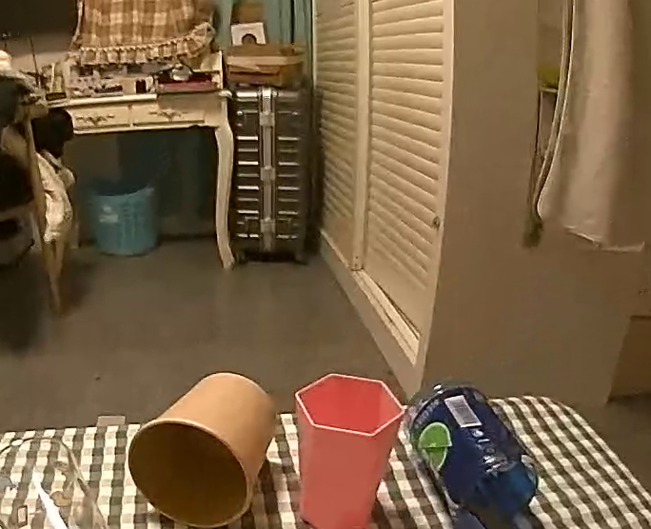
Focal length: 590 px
1. Find the depth of the point at 478,9. Tell me briefly.
That's 3.5 ft.
2. How far away does the point at 538,280 sit from the point where this was shot? Tell me briefly.
Maybe 4.2 ft.
3. At which pixel can you see a blue bottle, and how far away, in feet?
470,456, 1.2 ft
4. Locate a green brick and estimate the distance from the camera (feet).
I'd need a view that shows the green brick, and this one doesn't.
